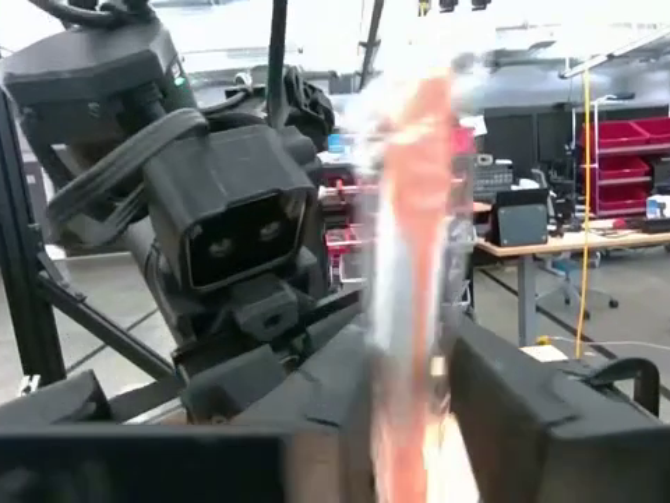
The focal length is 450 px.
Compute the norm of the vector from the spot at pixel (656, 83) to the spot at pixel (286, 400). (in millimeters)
5972 mm
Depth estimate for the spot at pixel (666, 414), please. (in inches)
76 in
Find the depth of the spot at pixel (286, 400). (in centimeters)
6 cm
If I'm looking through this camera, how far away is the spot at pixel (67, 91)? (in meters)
0.16 m
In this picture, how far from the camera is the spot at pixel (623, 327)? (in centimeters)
290 cm
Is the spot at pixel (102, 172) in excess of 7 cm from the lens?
Yes
